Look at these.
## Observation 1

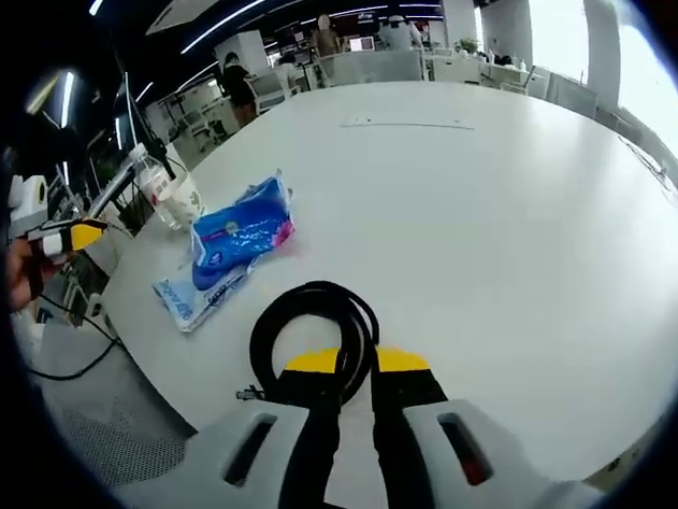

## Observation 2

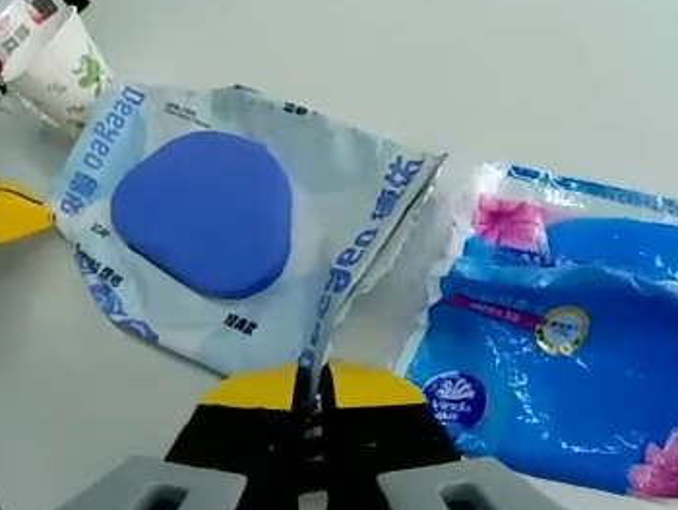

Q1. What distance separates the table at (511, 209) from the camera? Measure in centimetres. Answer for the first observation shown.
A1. About 20.9 centimetres from the camera.

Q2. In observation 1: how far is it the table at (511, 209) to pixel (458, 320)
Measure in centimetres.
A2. 16.1 centimetres

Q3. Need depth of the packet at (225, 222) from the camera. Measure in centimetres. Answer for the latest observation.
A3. Around 17.2 centimetres.

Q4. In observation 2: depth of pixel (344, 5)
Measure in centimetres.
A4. I'd say 23.8 centimetres.

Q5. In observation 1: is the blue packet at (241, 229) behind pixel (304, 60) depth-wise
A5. No

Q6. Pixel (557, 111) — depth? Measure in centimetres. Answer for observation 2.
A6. 16.4 centimetres or so.

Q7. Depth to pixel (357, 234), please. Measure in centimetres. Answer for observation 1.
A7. Its depth is about 23.9 centimetres.

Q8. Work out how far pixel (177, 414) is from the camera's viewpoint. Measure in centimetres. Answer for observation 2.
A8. The depth is 15.1 centimetres.

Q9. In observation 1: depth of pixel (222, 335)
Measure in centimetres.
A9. Estimated at 19.6 centimetres.

